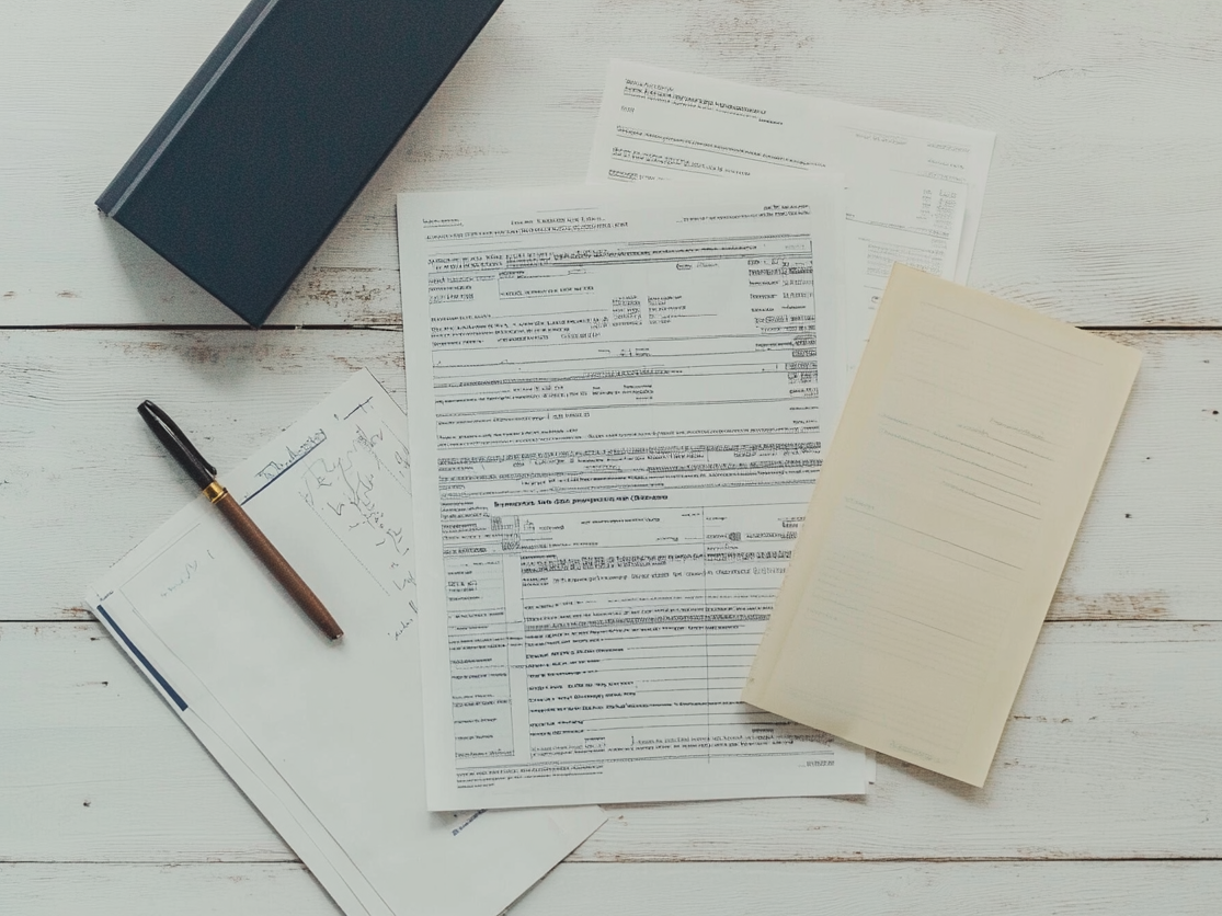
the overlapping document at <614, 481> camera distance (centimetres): 66.2
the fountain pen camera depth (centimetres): 64.5
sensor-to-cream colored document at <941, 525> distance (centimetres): 65.4
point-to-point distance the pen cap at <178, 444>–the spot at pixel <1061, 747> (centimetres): 44.2
